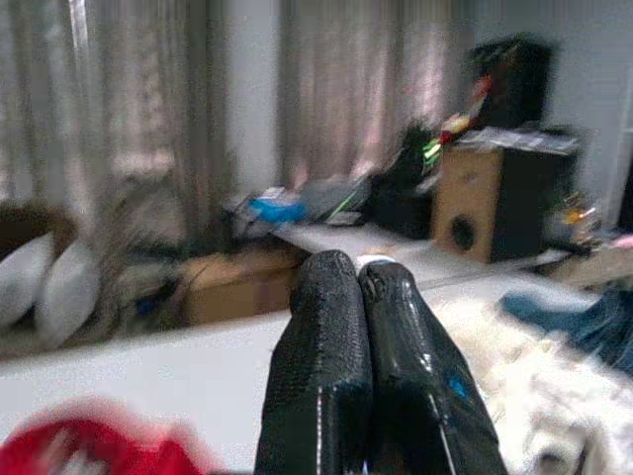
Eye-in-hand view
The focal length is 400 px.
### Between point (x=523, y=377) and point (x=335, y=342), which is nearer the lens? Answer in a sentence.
Between point (x=523, y=377) and point (x=335, y=342), the nearer to the camera turns out to be point (x=335, y=342).

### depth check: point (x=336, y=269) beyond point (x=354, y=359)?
yes

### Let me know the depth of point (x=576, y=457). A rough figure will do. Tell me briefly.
The picture puts point (x=576, y=457) at a depth of 17 inches.

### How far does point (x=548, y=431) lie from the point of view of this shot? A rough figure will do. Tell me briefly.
Point (x=548, y=431) sits 17 inches from the camera.

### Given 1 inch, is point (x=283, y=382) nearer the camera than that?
no

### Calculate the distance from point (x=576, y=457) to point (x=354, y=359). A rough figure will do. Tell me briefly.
As the crow flies, point (x=576, y=457) to point (x=354, y=359) is 20 inches.

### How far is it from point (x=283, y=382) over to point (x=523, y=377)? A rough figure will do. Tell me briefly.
The distance from point (x=283, y=382) to point (x=523, y=377) is 21 inches.

